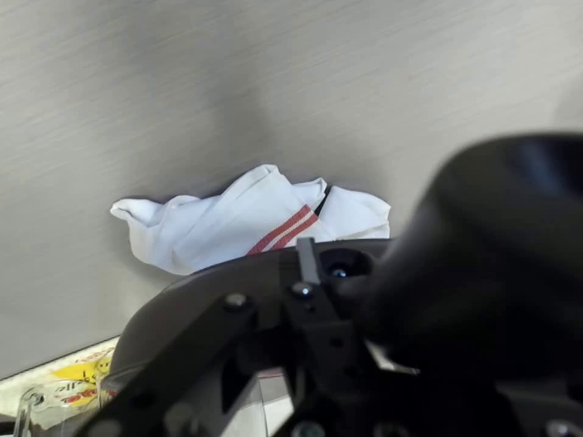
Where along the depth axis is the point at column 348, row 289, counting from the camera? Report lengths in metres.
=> 0.128 metres
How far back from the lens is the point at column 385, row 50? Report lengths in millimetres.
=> 410 millimetres
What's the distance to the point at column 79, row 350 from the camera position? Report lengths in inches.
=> 27.5 inches
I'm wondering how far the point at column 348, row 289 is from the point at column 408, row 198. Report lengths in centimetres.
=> 49.3 centimetres
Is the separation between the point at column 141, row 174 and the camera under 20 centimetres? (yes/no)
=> no
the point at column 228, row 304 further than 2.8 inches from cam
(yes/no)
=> yes
